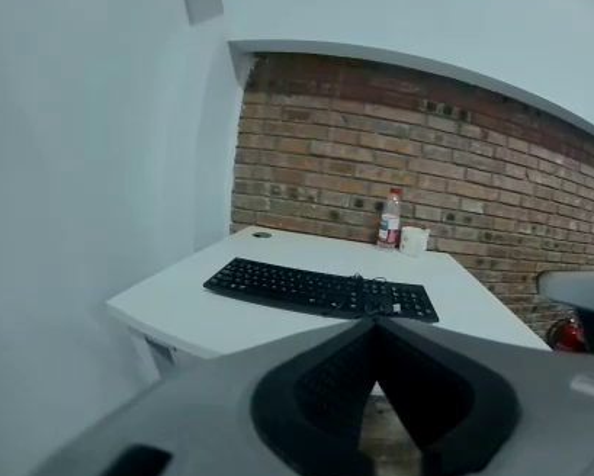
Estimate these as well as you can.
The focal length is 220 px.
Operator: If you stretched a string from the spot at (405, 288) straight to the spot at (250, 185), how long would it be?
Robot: Estimated: 27 inches.
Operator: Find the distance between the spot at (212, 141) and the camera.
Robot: It's about 29 inches away.
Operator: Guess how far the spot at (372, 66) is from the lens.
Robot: Estimated at 25 inches.
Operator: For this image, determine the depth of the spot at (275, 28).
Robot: Close to 22 inches.
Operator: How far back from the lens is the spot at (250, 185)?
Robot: About 34 inches.
